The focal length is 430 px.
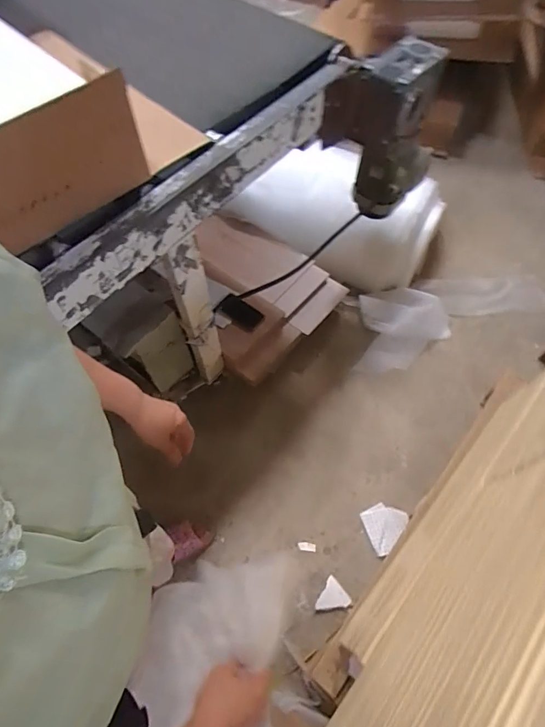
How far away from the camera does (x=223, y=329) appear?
1.410 metres

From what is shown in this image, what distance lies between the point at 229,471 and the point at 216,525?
7.13 inches

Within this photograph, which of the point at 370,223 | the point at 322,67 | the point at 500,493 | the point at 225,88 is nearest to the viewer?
the point at 500,493

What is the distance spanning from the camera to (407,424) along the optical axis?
1.420 m

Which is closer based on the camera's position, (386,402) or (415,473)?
(415,473)

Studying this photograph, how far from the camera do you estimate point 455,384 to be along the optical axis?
1474 millimetres

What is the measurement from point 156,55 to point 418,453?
1.414 meters

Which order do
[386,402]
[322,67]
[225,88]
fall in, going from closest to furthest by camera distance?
[322,67] → [225,88] → [386,402]

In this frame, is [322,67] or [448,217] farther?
[448,217]

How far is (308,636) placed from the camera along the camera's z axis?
1.118 meters

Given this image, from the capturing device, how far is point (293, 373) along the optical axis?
5.055 feet

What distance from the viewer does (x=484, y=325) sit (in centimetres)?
162.0

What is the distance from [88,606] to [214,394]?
1.274 metres

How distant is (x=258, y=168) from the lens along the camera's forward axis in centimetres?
97.0

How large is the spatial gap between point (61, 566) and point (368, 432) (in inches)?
49.94

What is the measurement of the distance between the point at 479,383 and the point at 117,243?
1246 mm

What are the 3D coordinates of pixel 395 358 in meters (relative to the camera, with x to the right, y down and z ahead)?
(0.438, -0.017, 1.531)

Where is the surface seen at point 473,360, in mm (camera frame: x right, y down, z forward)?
(715, -9, 1532)

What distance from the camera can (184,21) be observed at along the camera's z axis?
120.2cm

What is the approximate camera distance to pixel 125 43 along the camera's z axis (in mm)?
1260

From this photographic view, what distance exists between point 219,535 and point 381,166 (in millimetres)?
1173

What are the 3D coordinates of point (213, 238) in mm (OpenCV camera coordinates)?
(-218, -460, 1597)

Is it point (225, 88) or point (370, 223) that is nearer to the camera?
point (225, 88)
